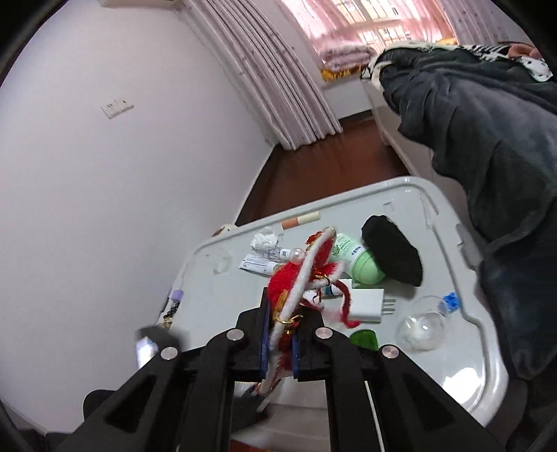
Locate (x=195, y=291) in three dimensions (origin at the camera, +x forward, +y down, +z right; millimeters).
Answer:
(474, 121, -204)

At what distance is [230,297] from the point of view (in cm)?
39.6

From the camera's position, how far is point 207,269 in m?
0.509

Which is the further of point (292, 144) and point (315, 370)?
point (292, 144)

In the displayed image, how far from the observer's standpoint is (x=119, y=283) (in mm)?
584

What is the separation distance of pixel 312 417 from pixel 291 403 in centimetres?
3.3

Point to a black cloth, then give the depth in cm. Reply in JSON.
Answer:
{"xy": [391, 255], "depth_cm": 23.4}

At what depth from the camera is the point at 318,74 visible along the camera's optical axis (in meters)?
1.425

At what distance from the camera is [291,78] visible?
4.527ft

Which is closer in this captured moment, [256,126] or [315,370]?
[315,370]

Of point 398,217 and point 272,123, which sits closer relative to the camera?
point 398,217

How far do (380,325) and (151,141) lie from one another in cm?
107.3

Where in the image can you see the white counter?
(487, 375)

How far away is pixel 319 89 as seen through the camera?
144.6cm

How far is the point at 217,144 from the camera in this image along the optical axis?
122.2 cm

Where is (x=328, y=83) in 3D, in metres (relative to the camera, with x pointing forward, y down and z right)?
(1.460, -1.360, 0.413)

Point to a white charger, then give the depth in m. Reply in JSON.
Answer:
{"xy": [368, 304], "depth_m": 0.233}

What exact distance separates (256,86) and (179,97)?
816 mm

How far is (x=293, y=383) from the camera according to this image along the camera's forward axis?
0.225 m

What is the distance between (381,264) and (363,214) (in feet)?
0.494
